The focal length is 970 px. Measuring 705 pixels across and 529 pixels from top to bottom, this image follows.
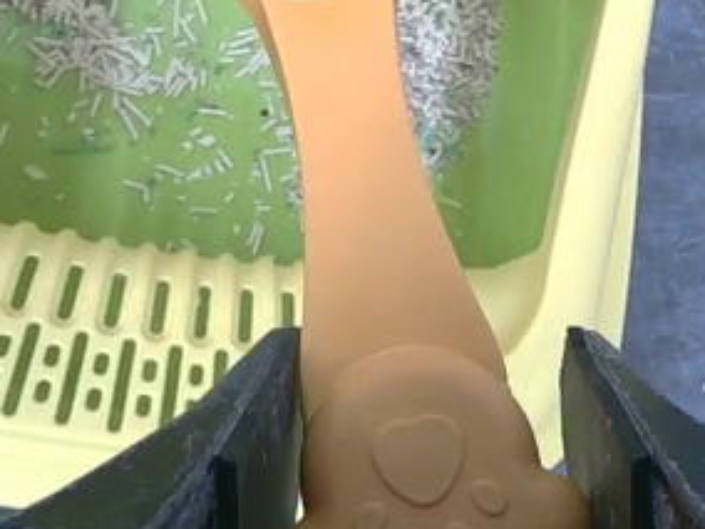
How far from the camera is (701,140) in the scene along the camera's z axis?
1.403 feet

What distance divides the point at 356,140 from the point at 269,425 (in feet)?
0.159

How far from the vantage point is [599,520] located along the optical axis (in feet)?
0.387

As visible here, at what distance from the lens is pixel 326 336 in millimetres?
137

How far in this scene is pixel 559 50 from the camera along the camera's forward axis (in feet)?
1.219

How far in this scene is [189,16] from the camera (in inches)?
15.01

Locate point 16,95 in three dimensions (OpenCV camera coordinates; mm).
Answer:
(-122, -62, 365)

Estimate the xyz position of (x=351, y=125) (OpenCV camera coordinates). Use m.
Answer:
(0.000, -0.021, 0.149)

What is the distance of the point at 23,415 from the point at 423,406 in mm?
168

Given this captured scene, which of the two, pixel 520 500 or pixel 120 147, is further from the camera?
pixel 120 147

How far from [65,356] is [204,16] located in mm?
167

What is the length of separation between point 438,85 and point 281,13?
24.7 centimetres

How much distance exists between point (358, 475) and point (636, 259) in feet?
1.035

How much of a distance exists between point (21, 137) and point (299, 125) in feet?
0.794

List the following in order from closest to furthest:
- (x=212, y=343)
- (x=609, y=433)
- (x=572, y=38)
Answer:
(x=609, y=433) < (x=212, y=343) < (x=572, y=38)

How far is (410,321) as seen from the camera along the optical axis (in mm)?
137

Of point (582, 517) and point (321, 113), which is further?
point (321, 113)

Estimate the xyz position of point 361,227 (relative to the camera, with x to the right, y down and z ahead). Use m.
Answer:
(0.001, -0.005, 0.142)

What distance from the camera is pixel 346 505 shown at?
0.389 ft

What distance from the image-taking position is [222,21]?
383 mm

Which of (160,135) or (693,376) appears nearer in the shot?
(160,135)

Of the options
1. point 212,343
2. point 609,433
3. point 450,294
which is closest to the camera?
point 609,433

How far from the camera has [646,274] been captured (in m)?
0.410
